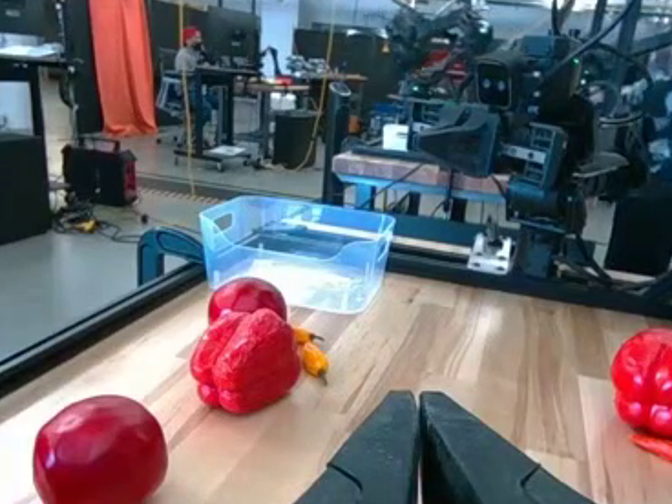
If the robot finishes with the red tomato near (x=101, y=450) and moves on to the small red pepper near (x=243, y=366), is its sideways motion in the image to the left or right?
Right

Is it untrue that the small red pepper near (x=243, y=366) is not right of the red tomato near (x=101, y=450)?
Yes

